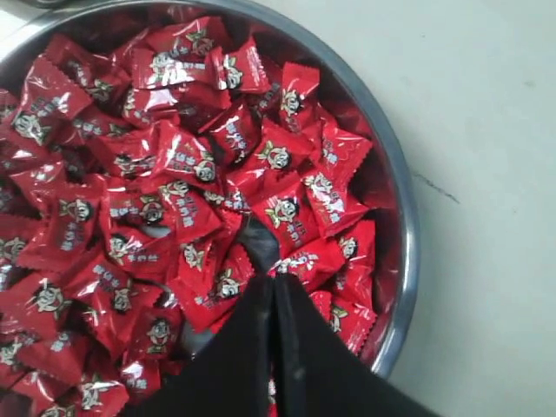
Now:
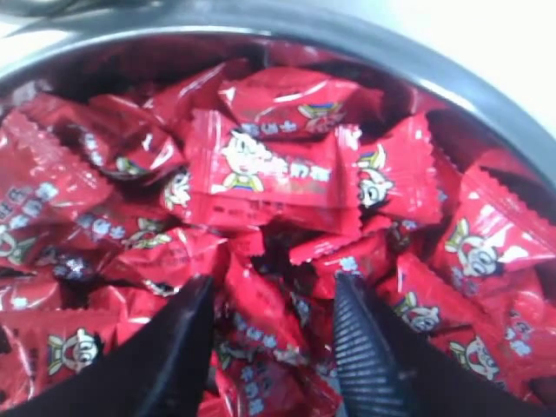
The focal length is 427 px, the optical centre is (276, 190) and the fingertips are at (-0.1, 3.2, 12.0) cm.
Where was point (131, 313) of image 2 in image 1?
[109, 187]
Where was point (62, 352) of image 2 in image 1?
[67, 207]
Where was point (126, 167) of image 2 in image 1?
[99, 84]
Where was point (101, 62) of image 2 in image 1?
[83, 30]
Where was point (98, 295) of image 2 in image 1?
[88, 177]
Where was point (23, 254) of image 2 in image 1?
[44, 136]
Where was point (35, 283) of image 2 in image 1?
[50, 165]
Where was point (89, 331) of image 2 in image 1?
[84, 200]
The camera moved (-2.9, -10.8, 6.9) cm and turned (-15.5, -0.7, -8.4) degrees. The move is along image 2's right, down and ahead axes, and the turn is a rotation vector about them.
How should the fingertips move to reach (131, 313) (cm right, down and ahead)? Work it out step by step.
In image 1: (109, 187)
Lens distortion: small
With the camera's turn undone = (109, 187) rotated by (15.5, 0.7, 8.4) degrees = (118, 43)
Parallax in y = 43 - 313 = -270 px
Pixels from centre = 43 - 190 = -147 px
Depth = (focal length * move down - pixels from centre * move ahead) / parallax = (427 * (-10.8) - (-147) * 6.9) / (-270) = (-4611.6 - (-1014.3)) / (-270) = -3597.3 / (-270) = 13.3 cm
Right of the camera = (x - centre x) * depth / focal length = (131 - 276) * 13.3 / 427 = -4.5 cm
Down from the camera = (y - centre y) * depth / focal length = (313 - 190) * 13.3 / 427 = 3.8 cm
Offset = (right, down, depth) - fingertips = (-4.5, 3.8, 13.3) - (-0.1, 3.2, 12.0) = (-4.4, 0.6, 1.3) cm
Would the fingertips close on that exact spot? maybe
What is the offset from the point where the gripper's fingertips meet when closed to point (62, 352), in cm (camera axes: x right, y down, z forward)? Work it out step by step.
In image 1: (67, 207)
Lens distortion: small
With the camera's turn undone = (67, 207) rotated by (15.5, 0.7, 8.4) degrees = (74, 59)
Parallax in y = 59 - 352 = -293 px
Pixels from centre = 59 - 190 = -131 px
Depth = (focal length * move down - pixels from centre * move ahead) / parallax = (427 * (-10.8) - (-131) * 6.9) / (-293) = (-4611.6 - (-903.9)) / (-293) = -3707.7 / (-293) = 12.7 cm
Right of the camera = (x - centre x) * depth / focal length = (62 - 276) * 12.7 / 427 = -6.4 cm
Down from the camera = (y - centre y) * depth / focal length = (352 - 190) * 12.7 / 427 = 4.8 cm
Offset = (right, down, depth) - fingertips = (-6.4, 4.8, 12.7) - (-0.1, 3.2, 12.0) = (-6.3, 1.6, 0.7) cm
Would the fingertips close on that exact spot? no
